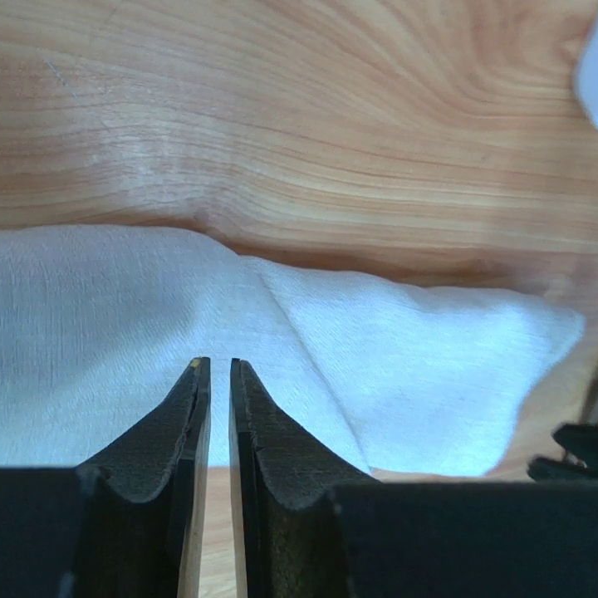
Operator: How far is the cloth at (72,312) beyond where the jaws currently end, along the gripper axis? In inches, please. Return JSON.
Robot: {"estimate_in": 0.3}
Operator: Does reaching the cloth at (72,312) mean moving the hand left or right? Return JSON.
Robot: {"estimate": "left"}
